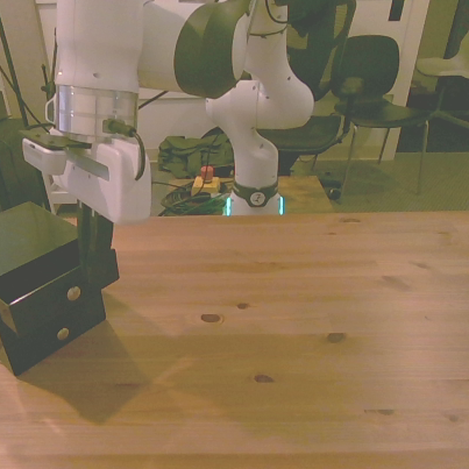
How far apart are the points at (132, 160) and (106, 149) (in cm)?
3.3
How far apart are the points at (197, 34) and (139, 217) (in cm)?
19.7
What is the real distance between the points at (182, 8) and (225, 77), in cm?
8.4
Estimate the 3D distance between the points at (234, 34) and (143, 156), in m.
0.17
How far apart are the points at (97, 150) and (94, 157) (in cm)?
1.1
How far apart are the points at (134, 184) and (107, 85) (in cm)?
10.2
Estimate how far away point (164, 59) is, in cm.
48.5
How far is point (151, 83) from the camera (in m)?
0.52
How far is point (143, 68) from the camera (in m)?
0.50
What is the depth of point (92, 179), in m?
0.48
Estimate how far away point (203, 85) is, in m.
0.49
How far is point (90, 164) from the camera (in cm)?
48.5
